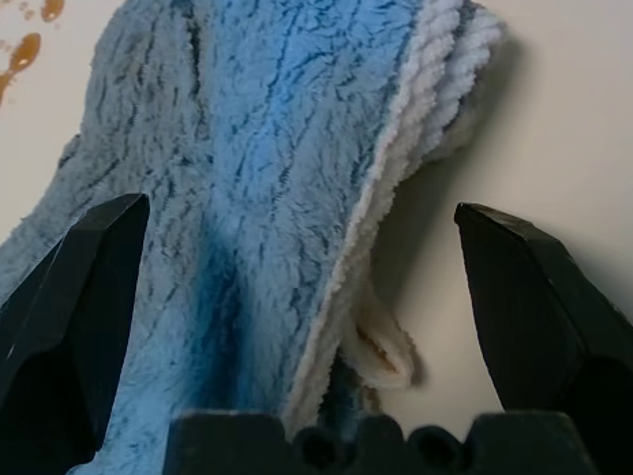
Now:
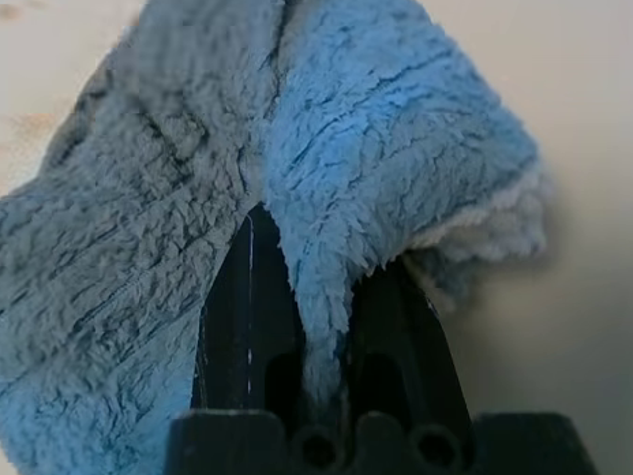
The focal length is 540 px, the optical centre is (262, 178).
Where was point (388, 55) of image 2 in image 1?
moved
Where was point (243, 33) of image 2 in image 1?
moved
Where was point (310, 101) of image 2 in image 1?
moved
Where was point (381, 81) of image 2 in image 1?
moved
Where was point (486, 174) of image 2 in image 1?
moved
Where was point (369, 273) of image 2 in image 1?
on the gripper
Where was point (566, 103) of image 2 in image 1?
out of view
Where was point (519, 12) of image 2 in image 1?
out of view
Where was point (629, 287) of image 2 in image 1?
out of view
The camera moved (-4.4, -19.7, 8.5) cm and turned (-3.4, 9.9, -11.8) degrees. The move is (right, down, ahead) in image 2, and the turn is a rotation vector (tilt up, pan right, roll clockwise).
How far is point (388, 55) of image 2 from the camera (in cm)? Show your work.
Match in image 1: it moved, so can't triangulate
Depth by eye ≈ 9.8 cm
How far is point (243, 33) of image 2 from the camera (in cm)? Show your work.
Match in image 1: it moved, so can't triangulate
Depth by eye ≈ 11.8 cm
